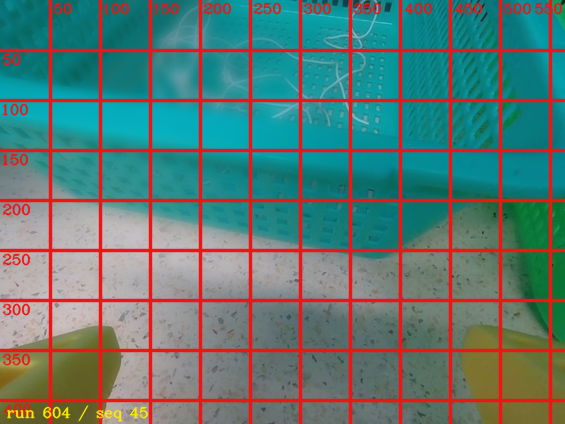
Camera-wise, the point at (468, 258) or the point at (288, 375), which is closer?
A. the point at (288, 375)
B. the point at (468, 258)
A. the point at (288, 375)
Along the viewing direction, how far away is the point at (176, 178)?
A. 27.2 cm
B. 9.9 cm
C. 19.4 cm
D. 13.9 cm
D. 13.9 cm
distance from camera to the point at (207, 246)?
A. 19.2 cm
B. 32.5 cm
A. 19.2 cm
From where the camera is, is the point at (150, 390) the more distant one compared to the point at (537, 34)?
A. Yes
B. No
A. Yes
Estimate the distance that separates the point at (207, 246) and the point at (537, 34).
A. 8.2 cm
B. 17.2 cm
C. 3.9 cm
B. 17.2 cm
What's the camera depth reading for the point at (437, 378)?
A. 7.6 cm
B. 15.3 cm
B. 15.3 cm
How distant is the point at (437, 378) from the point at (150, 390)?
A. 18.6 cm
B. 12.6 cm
B. 12.6 cm
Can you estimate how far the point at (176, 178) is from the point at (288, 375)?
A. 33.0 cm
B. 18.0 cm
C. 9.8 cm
C. 9.8 cm
